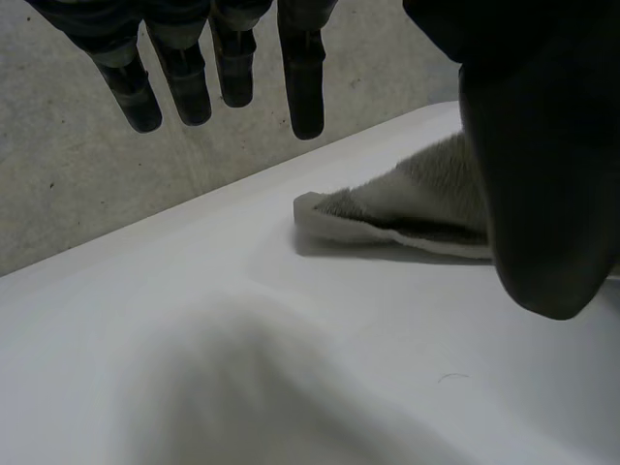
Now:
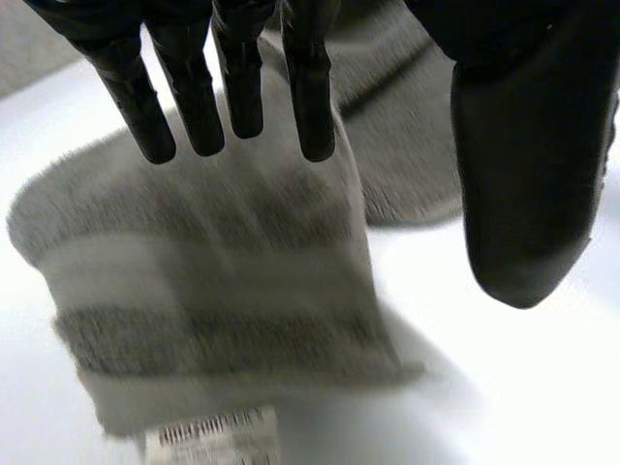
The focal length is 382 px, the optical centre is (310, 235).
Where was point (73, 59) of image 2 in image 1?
[123, 223]
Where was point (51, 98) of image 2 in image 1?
[93, 261]
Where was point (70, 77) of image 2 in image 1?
[117, 240]
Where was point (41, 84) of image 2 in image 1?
[83, 247]
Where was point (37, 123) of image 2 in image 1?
[70, 289]
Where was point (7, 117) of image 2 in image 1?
[37, 281]
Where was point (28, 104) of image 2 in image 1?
[65, 267]
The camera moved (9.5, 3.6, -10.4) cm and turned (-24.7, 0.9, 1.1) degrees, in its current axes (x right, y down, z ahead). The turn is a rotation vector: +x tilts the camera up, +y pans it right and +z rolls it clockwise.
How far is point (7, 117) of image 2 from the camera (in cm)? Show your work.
Match in image 1: (37, 281)
Lens distortion: small
With the camera's turn undone = (37, 281) rotated by (24.7, -0.9, -1.1) degrees = (16, 117)
Parallax in x = 16 - 7 = 9 px, too small to triangulate
Estimated depth ≈ 56.2 cm
